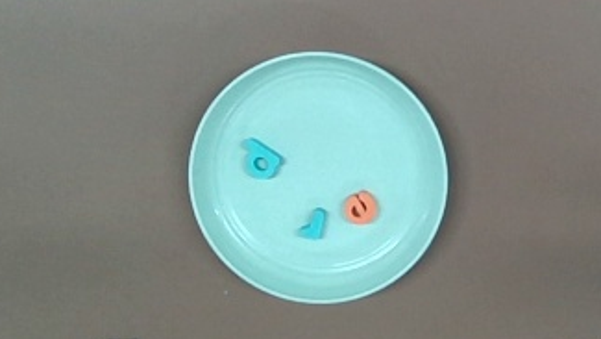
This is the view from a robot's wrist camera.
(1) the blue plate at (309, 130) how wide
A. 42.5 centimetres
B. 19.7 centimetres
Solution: B
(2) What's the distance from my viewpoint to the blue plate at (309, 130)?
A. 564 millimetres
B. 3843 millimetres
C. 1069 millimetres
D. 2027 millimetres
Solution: A
